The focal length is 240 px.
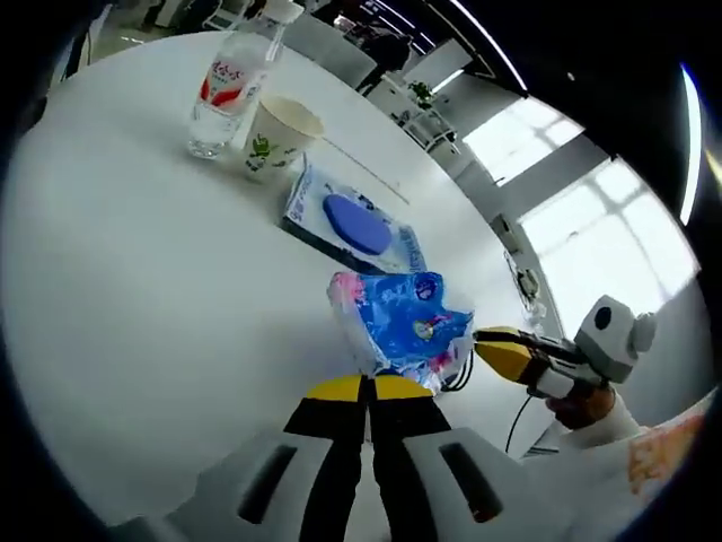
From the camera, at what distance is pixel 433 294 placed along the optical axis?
0.19m

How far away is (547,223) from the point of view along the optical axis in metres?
2.11

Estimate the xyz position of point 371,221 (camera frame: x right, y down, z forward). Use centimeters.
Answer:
(0.5, -6.5, 32.4)

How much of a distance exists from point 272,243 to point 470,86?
6601 mm

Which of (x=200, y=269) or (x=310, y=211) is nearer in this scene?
(x=200, y=269)

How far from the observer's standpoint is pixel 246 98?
0.492 ft

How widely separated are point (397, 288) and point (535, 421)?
0.84 m

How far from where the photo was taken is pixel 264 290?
0.602 ft

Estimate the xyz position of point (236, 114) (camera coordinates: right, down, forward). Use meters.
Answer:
(-0.120, -0.141, 0.159)

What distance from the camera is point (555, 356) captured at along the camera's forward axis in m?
0.17

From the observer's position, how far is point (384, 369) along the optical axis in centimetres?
11.9

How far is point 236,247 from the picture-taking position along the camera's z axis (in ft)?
0.59

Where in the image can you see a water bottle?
[229, 79]

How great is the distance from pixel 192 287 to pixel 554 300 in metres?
2.55

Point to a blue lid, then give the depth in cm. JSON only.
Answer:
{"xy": [354, 223], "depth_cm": 29.4}

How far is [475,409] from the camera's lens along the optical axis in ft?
1.05

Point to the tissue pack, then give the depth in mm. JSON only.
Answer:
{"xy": [404, 320], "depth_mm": 165}

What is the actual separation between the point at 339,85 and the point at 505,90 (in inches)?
197.82

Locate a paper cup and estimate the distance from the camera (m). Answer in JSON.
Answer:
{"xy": [276, 133], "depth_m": 0.178}

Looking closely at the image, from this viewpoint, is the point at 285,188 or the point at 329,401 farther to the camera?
the point at 285,188

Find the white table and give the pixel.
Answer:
[124, 282]

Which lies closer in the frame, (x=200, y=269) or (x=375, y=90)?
(x=200, y=269)
